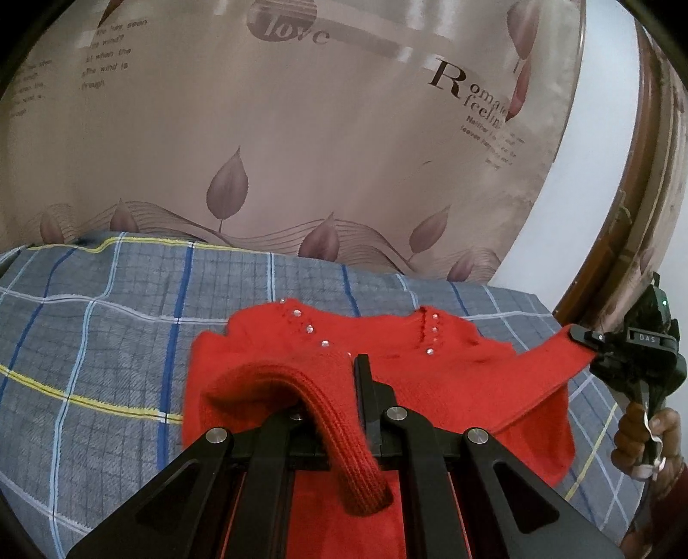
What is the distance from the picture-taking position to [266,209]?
0.321 metres

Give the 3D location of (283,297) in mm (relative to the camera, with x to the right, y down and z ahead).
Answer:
(-73, 8, 307)

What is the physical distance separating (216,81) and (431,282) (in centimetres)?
43.2

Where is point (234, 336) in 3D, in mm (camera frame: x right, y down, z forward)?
(-95, 39, 212)

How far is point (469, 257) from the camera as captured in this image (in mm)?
462

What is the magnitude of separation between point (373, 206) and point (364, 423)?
30.9cm

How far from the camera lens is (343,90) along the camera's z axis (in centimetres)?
23.6

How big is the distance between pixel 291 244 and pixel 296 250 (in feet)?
0.042

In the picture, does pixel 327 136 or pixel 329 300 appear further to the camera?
pixel 329 300

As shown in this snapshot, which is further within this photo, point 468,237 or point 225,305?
point 468,237

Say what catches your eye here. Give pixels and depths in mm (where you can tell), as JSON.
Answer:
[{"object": "beige curtain", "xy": [301, 151], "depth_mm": 278}, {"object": "red knitted sweater", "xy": [400, 348], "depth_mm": 293}, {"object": "grey plaid bed cover", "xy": [108, 344]}]

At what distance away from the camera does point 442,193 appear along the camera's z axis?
33.6 centimetres

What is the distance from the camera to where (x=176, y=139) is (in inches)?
8.71

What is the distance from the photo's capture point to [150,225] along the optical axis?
0.273 meters

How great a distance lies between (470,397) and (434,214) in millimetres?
284

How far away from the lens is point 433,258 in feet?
1.405

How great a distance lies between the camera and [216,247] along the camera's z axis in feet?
1.006

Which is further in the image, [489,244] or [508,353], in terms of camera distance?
[489,244]
